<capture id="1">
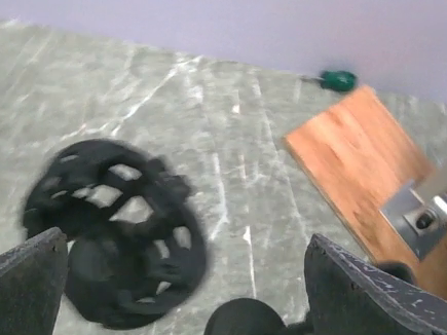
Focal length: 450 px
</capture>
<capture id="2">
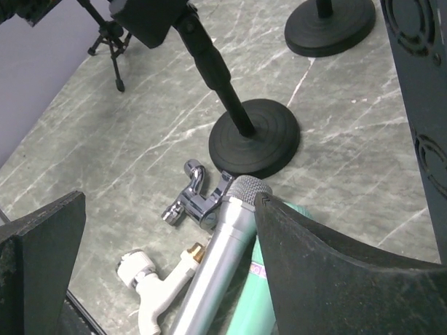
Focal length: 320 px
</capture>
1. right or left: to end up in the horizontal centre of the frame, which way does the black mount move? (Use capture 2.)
left
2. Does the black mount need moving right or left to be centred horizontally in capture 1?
right
